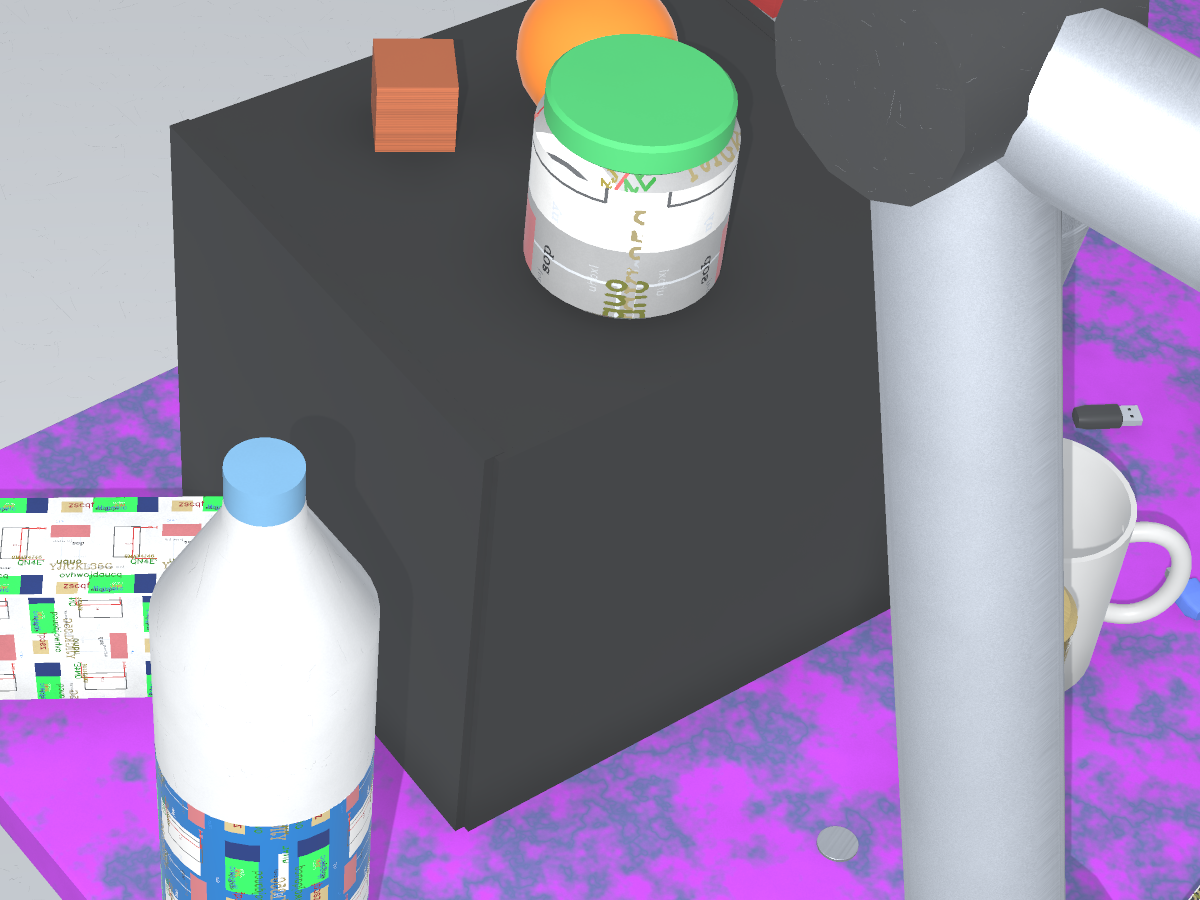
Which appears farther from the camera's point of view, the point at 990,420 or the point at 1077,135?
the point at 990,420

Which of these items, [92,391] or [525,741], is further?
[92,391]

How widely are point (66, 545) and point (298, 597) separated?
0.300 m

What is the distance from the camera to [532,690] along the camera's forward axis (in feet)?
3.925

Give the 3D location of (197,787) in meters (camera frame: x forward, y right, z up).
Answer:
(1.035, -0.156, -0.131)

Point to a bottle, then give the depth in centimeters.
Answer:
(264, 696), 98.7 centimeters

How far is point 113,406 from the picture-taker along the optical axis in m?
1.419

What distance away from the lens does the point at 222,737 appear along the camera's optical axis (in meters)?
1.006

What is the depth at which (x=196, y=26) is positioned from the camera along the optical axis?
3.146 m

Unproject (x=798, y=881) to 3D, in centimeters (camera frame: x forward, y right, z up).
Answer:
(123.7, 9.2, -20.0)

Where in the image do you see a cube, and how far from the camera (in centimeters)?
[414,95], 118.2 centimeters

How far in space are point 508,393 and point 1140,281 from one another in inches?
23.35

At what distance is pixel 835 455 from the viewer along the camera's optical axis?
1.231m

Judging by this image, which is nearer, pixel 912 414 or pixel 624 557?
pixel 912 414

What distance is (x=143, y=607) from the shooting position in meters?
1.234

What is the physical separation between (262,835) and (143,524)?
257 millimetres

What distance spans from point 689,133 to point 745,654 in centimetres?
31.9

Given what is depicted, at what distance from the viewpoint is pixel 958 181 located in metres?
0.736

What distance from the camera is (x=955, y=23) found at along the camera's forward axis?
71.1cm
